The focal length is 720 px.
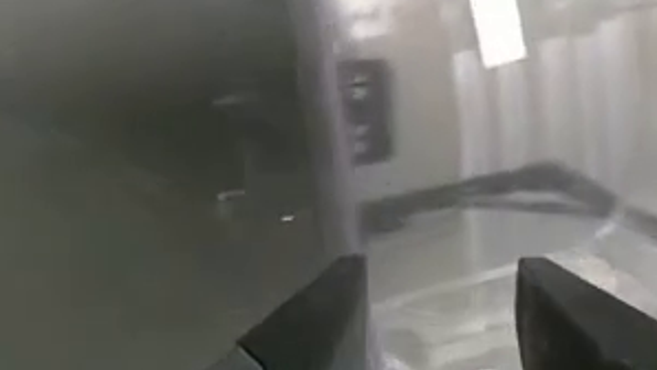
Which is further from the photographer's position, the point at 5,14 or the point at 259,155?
the point at 259,155

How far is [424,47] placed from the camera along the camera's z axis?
19.6 centimetres

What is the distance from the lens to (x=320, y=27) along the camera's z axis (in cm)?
19.0

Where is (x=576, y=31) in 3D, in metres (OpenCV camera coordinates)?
(0.073, -0.045, 0.204)

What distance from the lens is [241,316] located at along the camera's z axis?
205 mm

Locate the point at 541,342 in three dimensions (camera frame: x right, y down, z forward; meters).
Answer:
(0.027, 0.020, 0.089)

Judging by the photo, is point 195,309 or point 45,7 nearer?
point 45,7

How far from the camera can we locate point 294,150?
197 mm

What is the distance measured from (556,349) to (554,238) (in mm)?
143

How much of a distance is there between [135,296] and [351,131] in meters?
0.074

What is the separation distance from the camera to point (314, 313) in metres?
0.081

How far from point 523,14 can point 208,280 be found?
11.7 cm

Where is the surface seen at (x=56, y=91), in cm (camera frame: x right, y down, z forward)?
(-6.7, -2.3, 18.1)

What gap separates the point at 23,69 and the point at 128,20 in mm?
28

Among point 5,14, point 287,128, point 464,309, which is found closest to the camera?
point 5,14

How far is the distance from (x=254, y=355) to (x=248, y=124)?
0.416ft

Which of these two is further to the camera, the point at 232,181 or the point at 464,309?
the point at 464,309

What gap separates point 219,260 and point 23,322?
0.173 ft

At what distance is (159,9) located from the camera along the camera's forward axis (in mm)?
181

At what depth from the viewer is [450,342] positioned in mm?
221

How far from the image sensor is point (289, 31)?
189mm

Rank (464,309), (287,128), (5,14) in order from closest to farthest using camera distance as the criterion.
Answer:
(5,14) → (287,128) → (464,309)

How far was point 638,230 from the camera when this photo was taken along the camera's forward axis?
0.226 meters
